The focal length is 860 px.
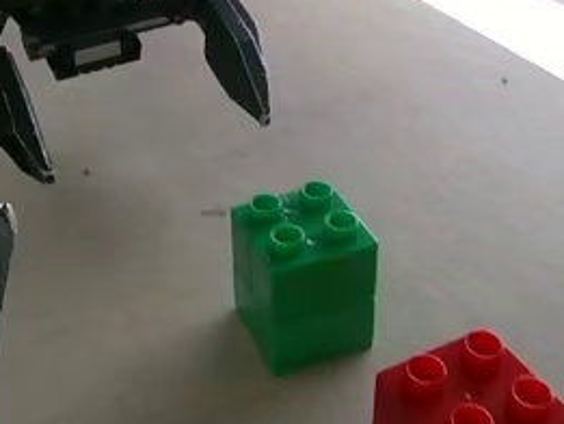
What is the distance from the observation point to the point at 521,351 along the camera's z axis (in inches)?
9.85

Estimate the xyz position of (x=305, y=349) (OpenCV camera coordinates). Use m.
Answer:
(0.006, 0.038, 0.243)

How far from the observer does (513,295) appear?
26.8cm

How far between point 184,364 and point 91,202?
8.6 centimetres

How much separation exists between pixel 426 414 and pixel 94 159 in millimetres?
185

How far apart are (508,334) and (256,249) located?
0.263 ft

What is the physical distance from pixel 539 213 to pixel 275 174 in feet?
0.310

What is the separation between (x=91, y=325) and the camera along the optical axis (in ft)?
0.845

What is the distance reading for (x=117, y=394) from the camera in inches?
9.34

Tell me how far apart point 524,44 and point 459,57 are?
3.6 centimetres

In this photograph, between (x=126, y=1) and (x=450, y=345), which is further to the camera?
(x=126, y=1)

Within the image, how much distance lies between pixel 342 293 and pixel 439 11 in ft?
0.790

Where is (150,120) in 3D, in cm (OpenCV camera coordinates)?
(-5.5, -3.9, 35.0)

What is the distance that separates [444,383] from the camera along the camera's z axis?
0.189 m

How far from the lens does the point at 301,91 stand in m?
0.368

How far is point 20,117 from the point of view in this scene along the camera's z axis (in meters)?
0.281

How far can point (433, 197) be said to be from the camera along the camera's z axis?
0.307m

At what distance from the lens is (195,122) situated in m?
0.348

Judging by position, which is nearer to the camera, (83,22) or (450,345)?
(450,345)

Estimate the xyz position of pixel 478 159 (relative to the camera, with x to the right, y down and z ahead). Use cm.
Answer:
(7.4, -2.1, 32.6)
